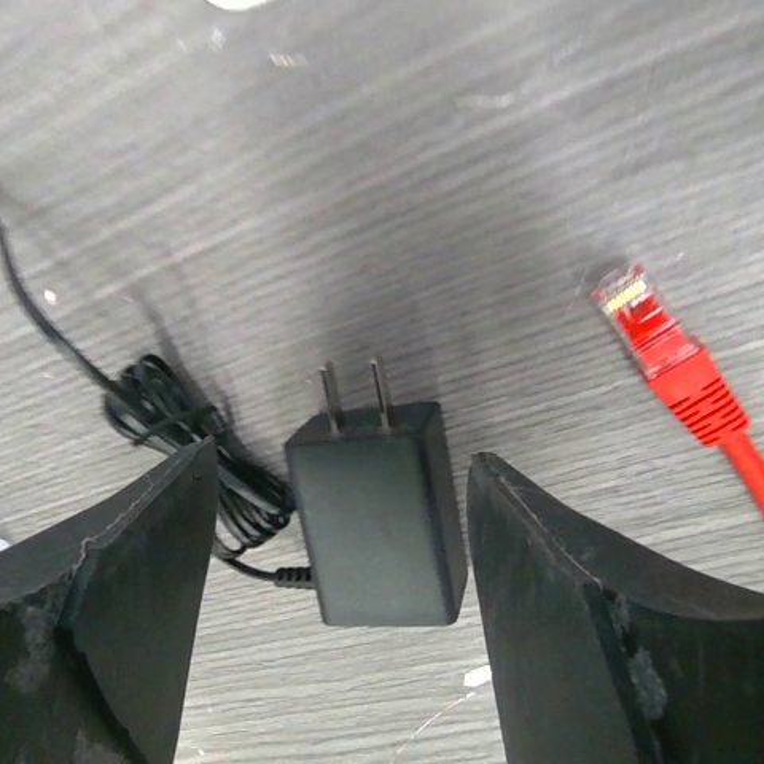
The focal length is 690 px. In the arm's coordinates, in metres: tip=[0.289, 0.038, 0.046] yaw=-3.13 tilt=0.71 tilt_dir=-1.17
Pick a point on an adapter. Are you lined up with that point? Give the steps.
Adapter: pixel (378, 508)
Where the gripper would land if lowered straight down: (349, 446)
Error right in the picture: about 0.007 m
Error up in the picture: about -0.014 m
Picture right, in the arm's axes = (cos(yaw), sin(yaw)) = (cos(-3.13), sin(-3.13)) = (-1.000, -0.012)
Picture up, in the arm's axes = (-sin(yaw), cos(yaw)) = (0.012, -1.000)
Move = error right * picture right + error up * picture up = 0.007 * (-1.000, -0.012) + (-0.014) * (0.012, -1.000) = (-0.007, 0.014) m
Target = tip + move = (0.289, 0.038) + (-0.007, 0.014) = (0.282, 0.052) m
Length of the move = sqrt((-0.007)^2 + 0.014^2) = 0.016 m
Lined up (within 0.02 m)? 0.016 < 0.02, so yes
